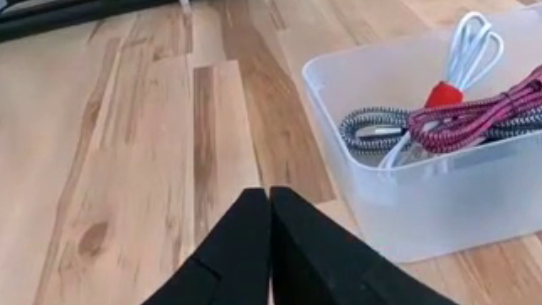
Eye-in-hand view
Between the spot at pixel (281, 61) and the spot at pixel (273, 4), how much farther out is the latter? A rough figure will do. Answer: 12 cm
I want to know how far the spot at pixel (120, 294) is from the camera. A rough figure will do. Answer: 30 cm
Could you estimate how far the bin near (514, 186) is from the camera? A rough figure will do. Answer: 26 cm
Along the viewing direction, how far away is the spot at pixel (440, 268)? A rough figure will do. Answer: 28 cm
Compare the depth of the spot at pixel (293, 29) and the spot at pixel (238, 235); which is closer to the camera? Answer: the spot at pixel (238, 235)
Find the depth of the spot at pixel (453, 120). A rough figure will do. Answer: 30 cm
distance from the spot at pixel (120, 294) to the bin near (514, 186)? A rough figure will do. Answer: 21 cm
